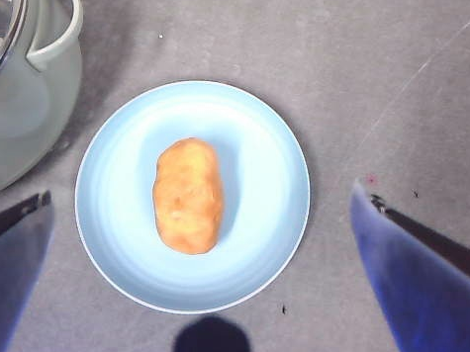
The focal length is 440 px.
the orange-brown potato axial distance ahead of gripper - 0.19 m
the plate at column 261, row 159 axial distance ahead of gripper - 0.25 m
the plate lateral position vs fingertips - right: 0.05 m
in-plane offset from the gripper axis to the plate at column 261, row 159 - right: 0.05 m, then down: 0.11 m
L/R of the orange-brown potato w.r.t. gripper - left
